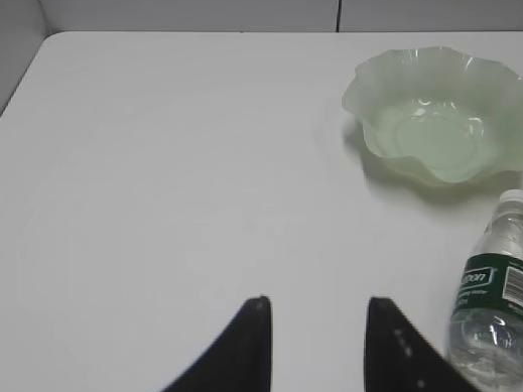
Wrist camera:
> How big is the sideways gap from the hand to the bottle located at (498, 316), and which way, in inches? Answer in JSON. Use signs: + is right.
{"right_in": 5.0}
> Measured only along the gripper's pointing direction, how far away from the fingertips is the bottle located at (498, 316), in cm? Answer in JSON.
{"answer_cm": 19.2}
